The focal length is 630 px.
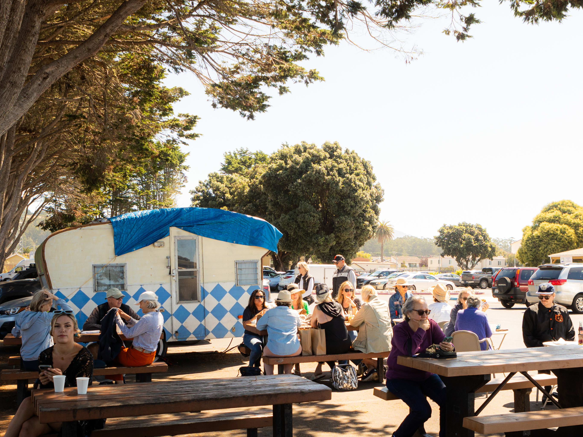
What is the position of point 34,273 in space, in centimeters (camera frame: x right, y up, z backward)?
(-1175, -255, -3000)

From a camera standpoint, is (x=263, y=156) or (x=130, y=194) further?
(x=263, y=156)

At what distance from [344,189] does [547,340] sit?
36.0 metres

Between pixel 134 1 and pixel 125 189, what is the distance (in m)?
24.0

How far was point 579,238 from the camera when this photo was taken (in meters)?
60.3

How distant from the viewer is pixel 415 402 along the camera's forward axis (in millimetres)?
6005

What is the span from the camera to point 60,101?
1818cm

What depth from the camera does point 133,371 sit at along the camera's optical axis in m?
8.02

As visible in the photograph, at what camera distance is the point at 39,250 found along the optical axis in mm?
12111

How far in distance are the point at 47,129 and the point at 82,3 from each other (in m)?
7.81

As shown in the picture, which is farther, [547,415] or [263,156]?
[263,156]

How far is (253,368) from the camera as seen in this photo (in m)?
9.56

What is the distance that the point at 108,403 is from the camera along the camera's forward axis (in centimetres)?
445

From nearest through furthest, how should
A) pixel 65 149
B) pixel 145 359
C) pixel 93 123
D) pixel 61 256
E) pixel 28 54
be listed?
pixel 145 359 → pixel 28 54 → pixel 61 256 → pixel 93 123 → pixel 65 149

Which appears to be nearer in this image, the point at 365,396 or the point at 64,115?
the point at 365,396

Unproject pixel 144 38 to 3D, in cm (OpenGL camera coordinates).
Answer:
(-329, 405, -1462)

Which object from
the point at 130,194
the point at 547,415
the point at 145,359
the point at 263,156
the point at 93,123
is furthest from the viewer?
the point at 263,156

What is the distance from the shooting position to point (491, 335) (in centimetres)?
905

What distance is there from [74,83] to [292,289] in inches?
307

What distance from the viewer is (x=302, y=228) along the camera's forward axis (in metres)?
43.4

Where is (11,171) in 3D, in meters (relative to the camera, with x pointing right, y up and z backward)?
(-11.63, 1.97, -27.41)

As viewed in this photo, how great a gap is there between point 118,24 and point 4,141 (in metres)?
11.7

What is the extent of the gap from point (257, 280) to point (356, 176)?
3266cm
